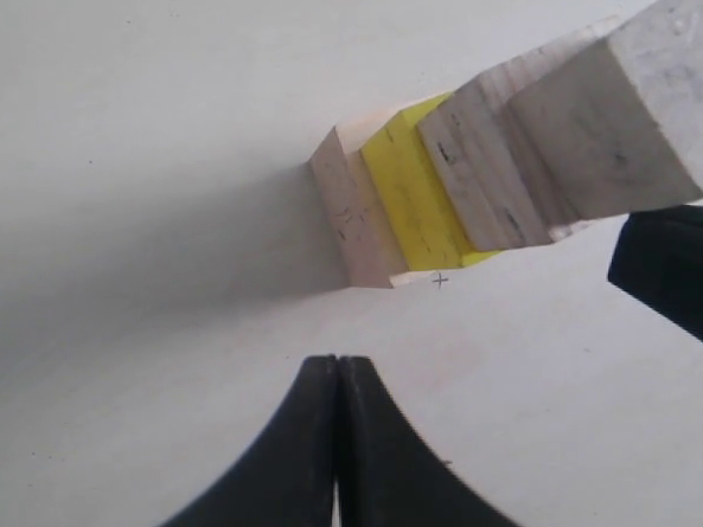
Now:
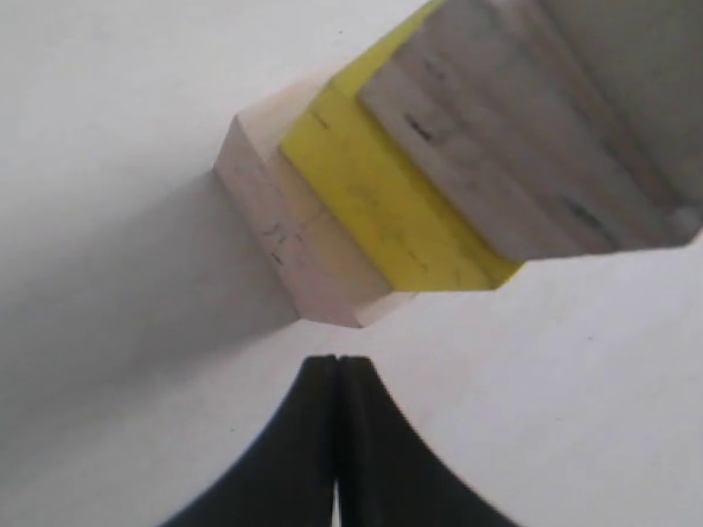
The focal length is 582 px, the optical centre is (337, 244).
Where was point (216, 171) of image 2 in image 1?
[310, 164]
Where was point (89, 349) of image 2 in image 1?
[196, 274]
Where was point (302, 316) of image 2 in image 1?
[351, 284]
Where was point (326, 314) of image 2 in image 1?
[370, 280]
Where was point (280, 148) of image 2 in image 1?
[360, 151]
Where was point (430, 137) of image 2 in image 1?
[450, 159]
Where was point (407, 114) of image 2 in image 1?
[439, 142]
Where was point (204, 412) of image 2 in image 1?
[266, 339]
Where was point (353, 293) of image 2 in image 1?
[391, 262]
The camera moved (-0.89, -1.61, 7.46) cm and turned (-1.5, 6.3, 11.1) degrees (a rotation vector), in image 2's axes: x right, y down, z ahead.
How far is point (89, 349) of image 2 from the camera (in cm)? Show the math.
In image 1: (196, 274)
Lens distortion: small
Corrected for the turn = (196, 274) rotated by (1.5, -6.3, -11.1) degrees = (134, 293)
Shift in y = 293 - 349 = -56 px
Pixels from centre = 293 - 244 = 49 px
Depth = (focal length * move down - pixels from centre * move ahead) / shift = (582 * (-1.61) - 49 * 7.46) / (-56) = (-937.02 - 365.54) / (-56) = -1302.56 / (-56) = 23.3 cm
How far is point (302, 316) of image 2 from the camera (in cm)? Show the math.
In image 1: (351, 284)
Lens distortion: small
Corrected for the turn = (351, 284) rotated by (1.5, -6.3, -11.1) degrees = (293, 272)
Shift in y = 272 - 316 = -44 px
Pixels from centre = 272 - 244 = 28 px
Depth = (focal length * move down - pixels from centre * move ahead) / shift = (582 * (-1.61) - 28 * 7.46) / (-44) = (-937.02 - 208.88) / (-44) = -1145.9 / (-44) = 26.0 cm
